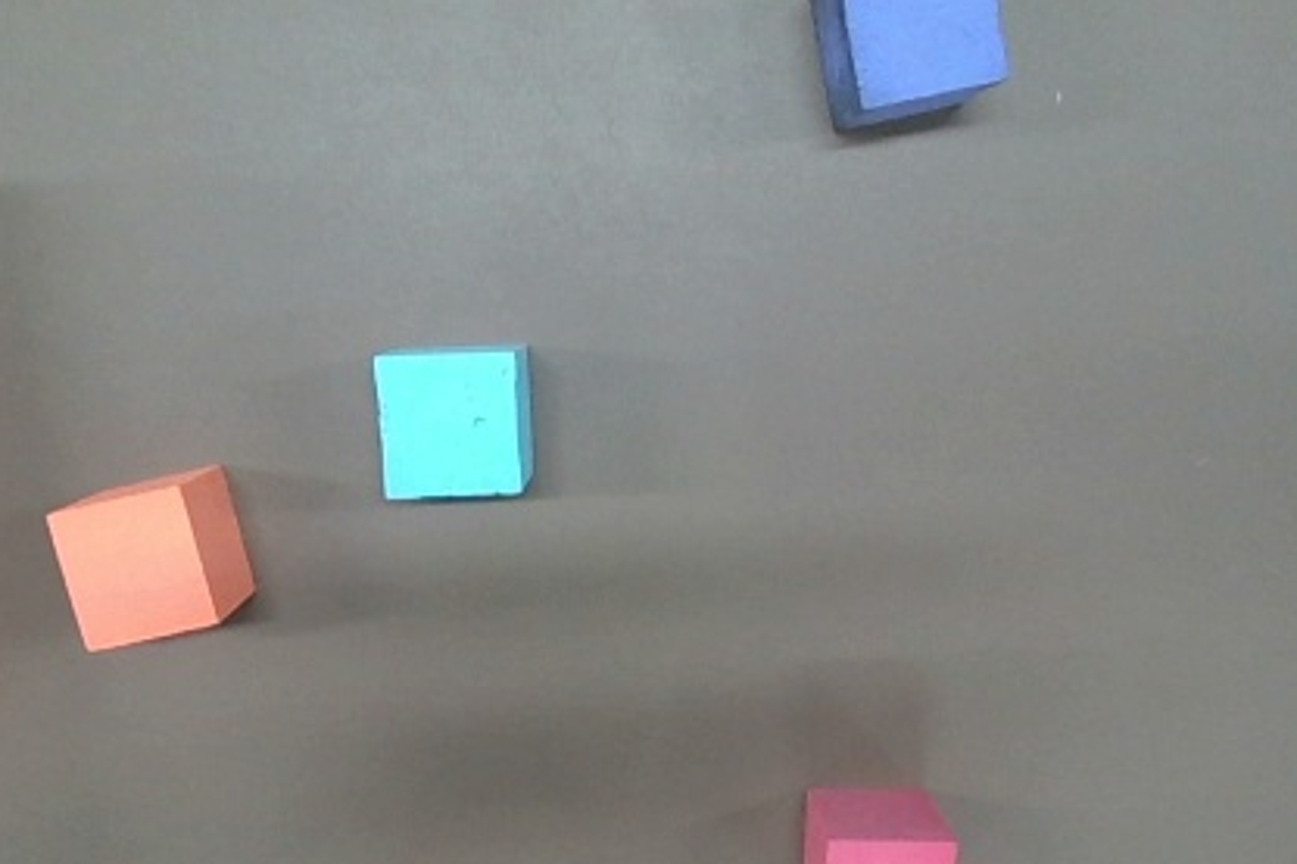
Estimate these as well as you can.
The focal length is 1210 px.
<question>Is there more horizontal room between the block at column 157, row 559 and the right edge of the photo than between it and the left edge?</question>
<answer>Yes.</answer>
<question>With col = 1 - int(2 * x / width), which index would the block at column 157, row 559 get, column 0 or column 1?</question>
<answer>Column 1.</answer>
